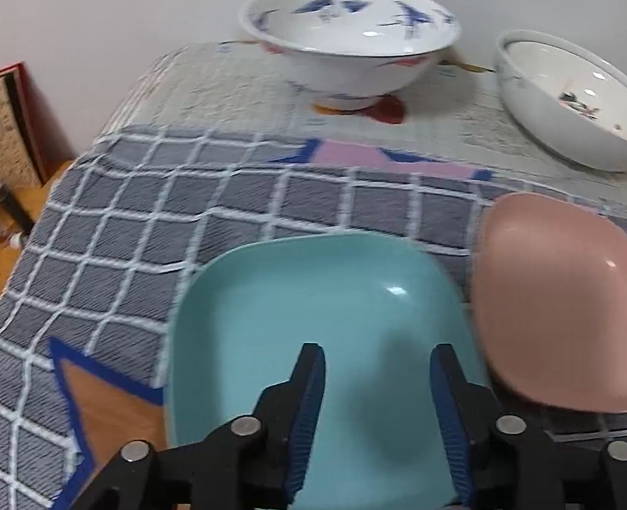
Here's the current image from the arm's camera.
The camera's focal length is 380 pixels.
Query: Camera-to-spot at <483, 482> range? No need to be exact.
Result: 61 millimeters
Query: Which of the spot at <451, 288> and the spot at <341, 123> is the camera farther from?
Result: the spot at <341, 123>
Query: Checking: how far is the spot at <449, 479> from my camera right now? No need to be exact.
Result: 138 millimeters
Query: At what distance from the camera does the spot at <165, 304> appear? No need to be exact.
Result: 195 millimeters
